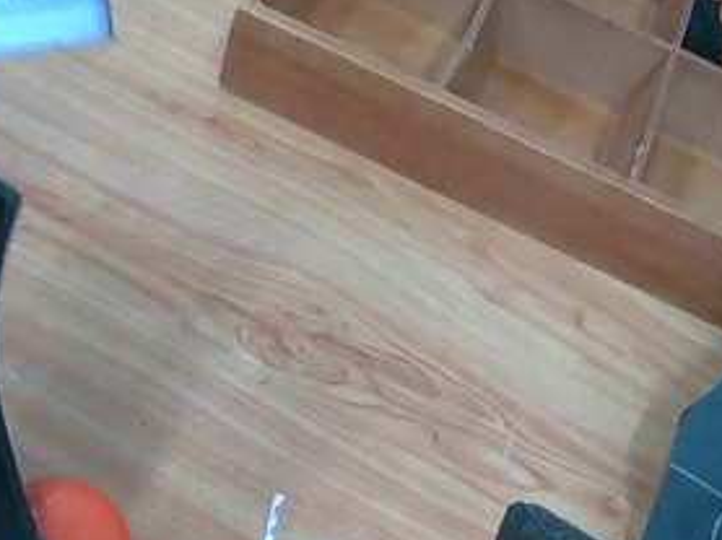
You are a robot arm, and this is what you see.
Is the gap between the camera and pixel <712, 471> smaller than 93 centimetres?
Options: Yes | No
Yes
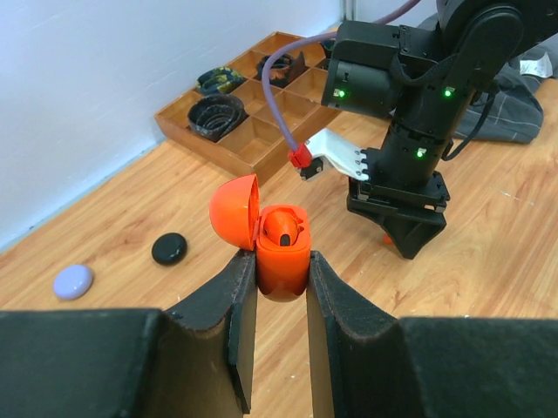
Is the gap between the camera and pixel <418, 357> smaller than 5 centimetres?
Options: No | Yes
Yes
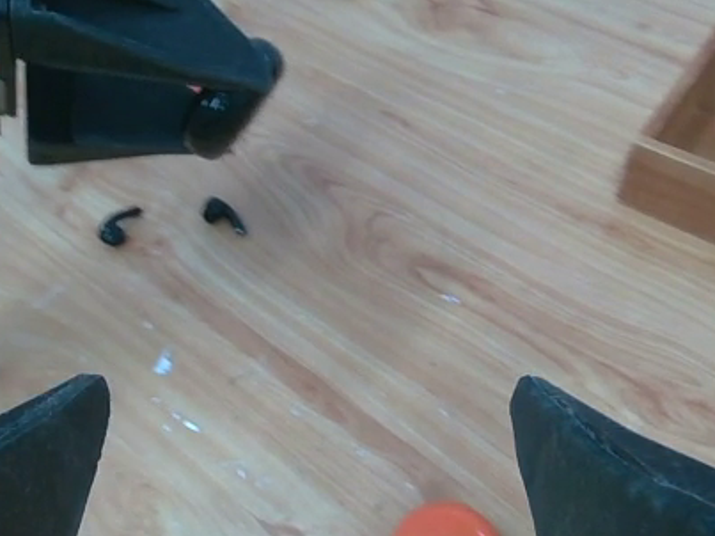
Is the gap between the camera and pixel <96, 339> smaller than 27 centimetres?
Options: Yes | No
No
